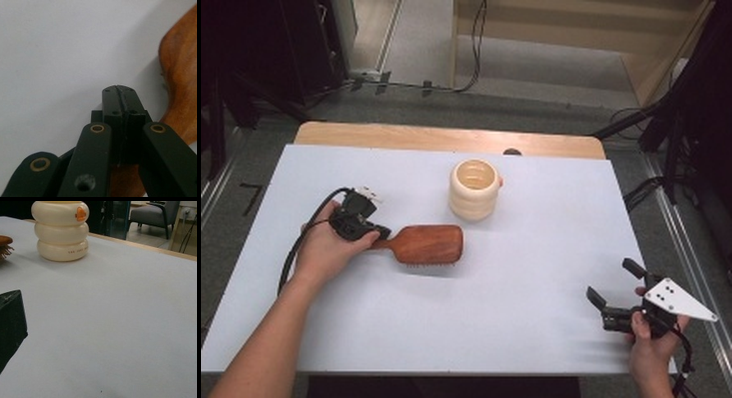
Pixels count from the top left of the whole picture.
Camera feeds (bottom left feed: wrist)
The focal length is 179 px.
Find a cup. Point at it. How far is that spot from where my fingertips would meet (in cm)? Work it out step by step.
Where the fingertips would meet: at (113, 309), depth ~ 11.2 cm
Cup: at (61, 229), depth ~ 30.8 cm
Ahead = object depth - fingertip depth = 30.8 - 11.2 = 19.6 cm
Right of the fingertips ~ -7.6 cm
Down from the fingertips ~ -12.8 cm
Total distance = sqrt(ahead**2 + right**2 + down**2) = sqrt(19.6**2 + (-7.6)**2 + (-12.8)**2) = 24.6 cm
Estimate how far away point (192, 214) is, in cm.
131.5
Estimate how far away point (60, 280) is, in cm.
28.3
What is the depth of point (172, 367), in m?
0.160
